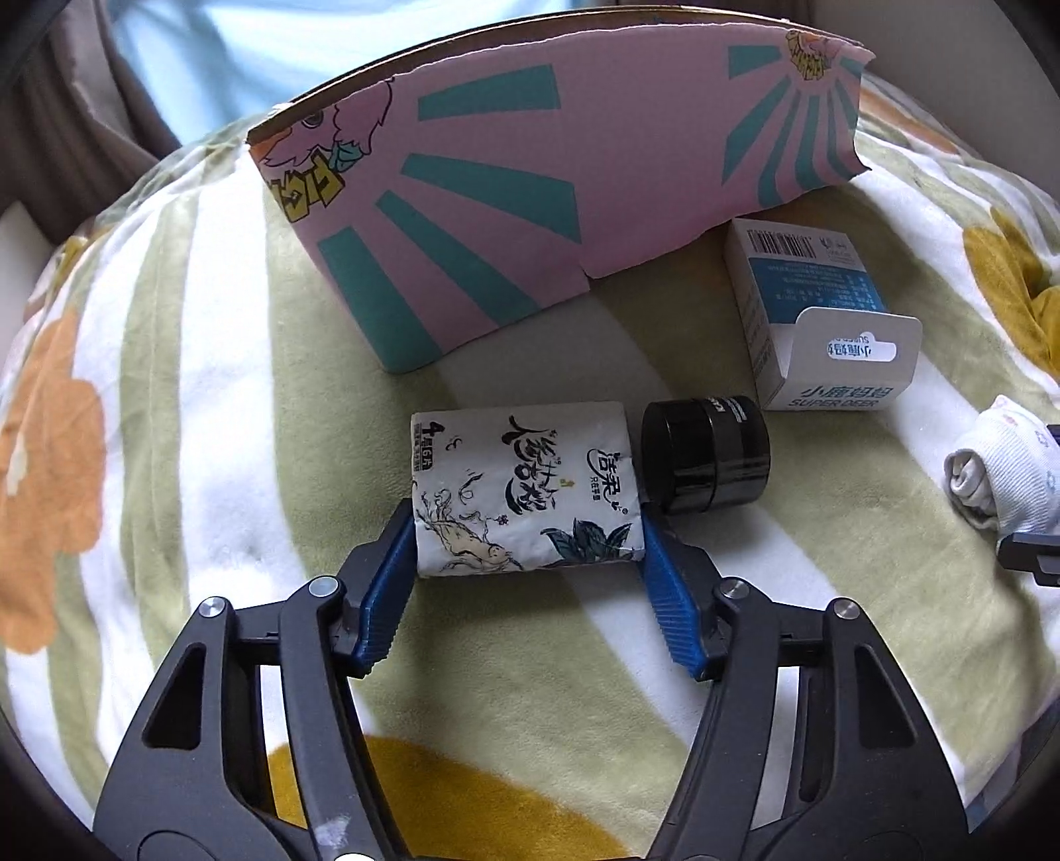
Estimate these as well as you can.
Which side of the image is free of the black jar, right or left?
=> Left
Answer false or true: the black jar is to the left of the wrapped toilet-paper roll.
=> False
